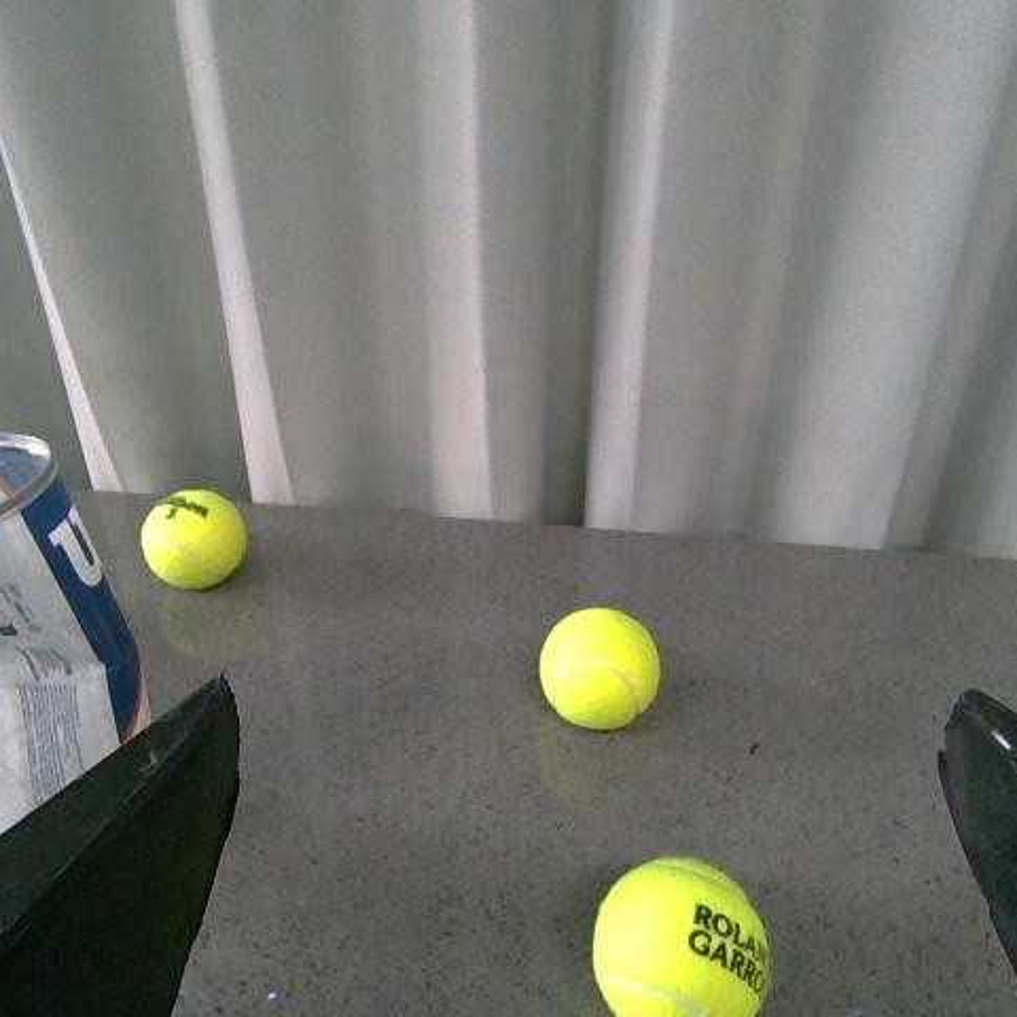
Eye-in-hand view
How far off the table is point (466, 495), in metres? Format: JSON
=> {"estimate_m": 0.021}
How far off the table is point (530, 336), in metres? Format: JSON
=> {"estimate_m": 0.155}
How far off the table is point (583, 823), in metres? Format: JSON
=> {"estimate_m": 0.000}
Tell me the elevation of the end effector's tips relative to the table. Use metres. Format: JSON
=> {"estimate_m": 0.275}
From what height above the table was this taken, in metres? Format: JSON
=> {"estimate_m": 0.344}
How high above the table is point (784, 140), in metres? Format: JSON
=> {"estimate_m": 0.289}
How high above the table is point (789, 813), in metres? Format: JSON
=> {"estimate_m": 0.000}
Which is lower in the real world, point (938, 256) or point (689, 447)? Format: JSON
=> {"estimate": "point (689, 447)"}
